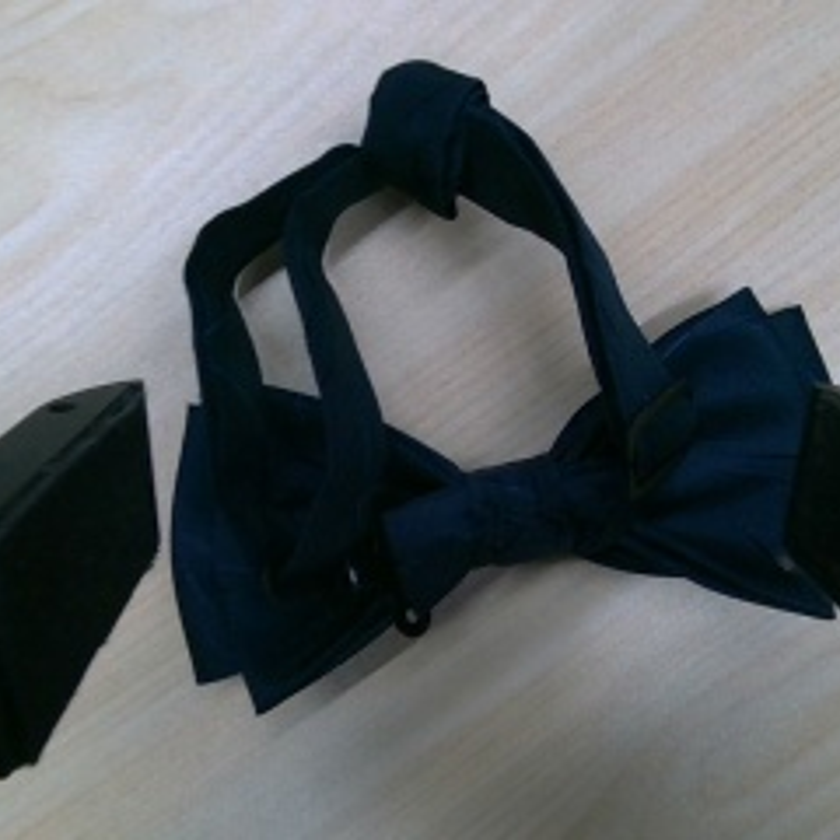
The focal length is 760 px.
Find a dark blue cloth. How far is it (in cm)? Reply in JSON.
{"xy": [334, 526], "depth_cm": 11.6}
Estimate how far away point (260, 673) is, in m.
0.125
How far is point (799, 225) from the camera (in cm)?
13.8
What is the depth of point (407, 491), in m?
0.127
